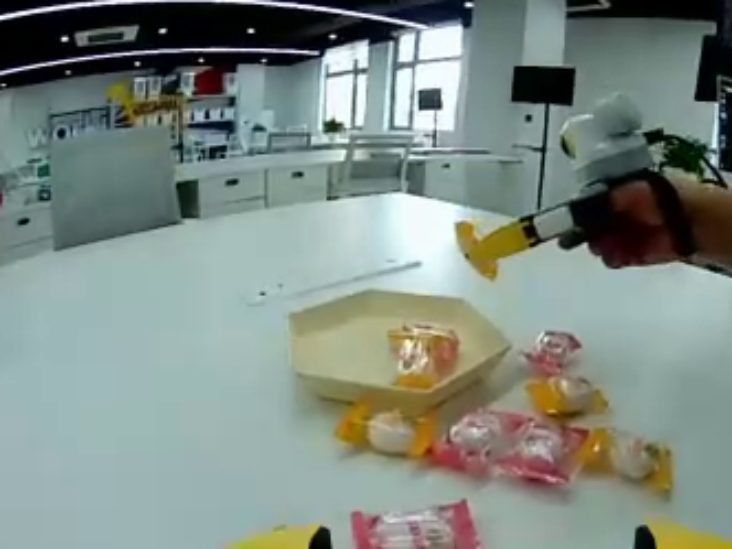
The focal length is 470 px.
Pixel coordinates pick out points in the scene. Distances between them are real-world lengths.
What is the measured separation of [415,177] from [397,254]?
247.1 cm

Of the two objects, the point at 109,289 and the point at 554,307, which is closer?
the point at 554,307

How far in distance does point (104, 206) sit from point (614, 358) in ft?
4.809

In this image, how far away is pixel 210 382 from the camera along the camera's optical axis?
16.09 inches

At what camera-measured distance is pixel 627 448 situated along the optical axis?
259 mm

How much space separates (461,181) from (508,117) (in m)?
1.301

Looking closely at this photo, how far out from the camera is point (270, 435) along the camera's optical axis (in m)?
0.335

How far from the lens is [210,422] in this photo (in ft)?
1.150

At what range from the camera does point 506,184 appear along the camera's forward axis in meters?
3.849

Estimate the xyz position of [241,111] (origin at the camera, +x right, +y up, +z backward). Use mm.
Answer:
(-1948, 2389, -6490)

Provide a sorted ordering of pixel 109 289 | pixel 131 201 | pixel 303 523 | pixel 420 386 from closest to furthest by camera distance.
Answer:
1. pixel 303 523
2. pixel 420 386
3. pixel 109 289
4. pixel 131 201

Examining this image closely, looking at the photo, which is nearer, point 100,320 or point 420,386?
point 420,386

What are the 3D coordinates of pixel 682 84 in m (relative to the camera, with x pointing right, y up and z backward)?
(3.108, 2.066, -3.692)

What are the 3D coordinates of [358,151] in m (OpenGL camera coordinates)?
(-0.074, 0.817, -3.040)

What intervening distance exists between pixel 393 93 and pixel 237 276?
19.095 feet

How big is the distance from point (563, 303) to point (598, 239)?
0.224 m

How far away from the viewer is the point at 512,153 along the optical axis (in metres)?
4.133

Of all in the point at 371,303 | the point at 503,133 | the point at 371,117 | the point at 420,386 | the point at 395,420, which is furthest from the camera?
the point at 371,117

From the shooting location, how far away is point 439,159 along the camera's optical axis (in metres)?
3.168

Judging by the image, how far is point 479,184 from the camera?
362.7 cm

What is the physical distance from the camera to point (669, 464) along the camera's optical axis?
0.251 m

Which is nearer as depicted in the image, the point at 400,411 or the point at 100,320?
the point at 400,411

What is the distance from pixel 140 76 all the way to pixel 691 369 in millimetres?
8017
